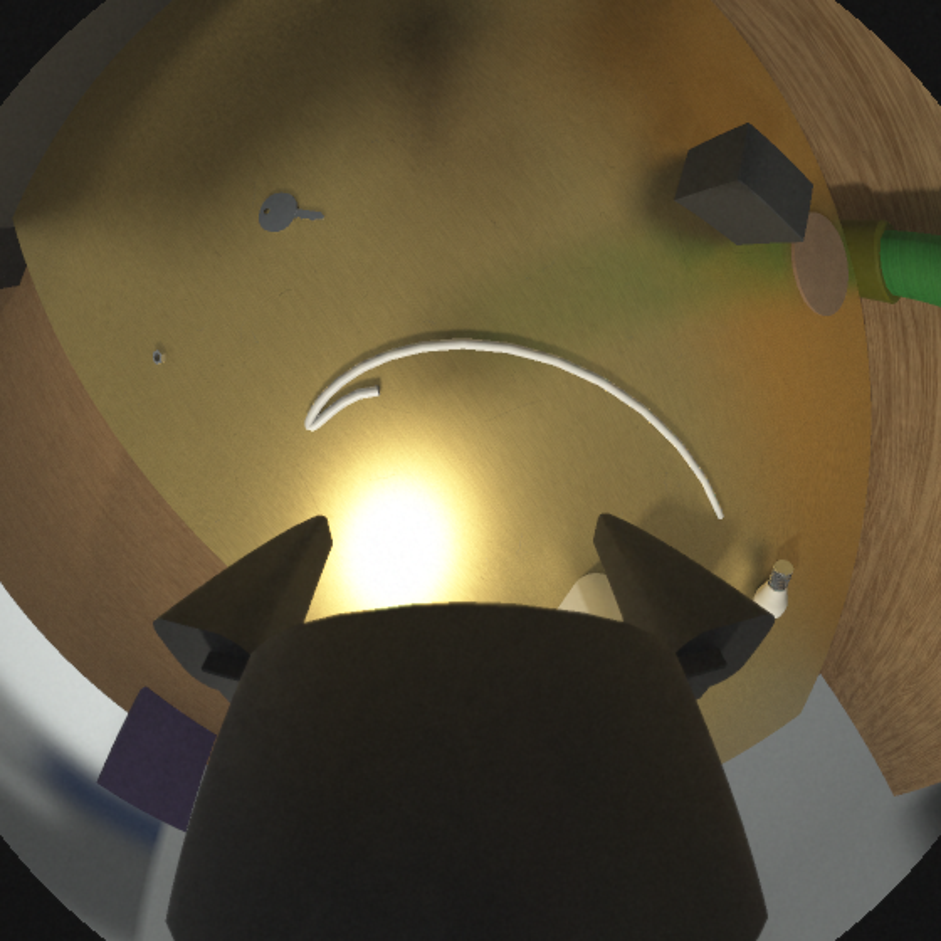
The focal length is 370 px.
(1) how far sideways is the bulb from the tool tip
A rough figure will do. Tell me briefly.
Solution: Roughly 0.34 metres to the right.
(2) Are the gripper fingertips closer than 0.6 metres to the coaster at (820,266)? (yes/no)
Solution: Yes
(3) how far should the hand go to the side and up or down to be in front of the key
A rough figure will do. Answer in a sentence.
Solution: 0.11 metres to the left and 0.13 metres up should do it.
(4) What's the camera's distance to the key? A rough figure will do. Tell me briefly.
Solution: Looks like 0.16 metres.
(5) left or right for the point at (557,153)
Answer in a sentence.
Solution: I'd say right.
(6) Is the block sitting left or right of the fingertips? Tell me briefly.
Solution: Should be right.
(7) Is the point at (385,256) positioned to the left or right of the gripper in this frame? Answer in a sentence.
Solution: I'd say left.
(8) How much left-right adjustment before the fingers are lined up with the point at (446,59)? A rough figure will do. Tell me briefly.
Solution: 0.01 metres to the left, roughly.
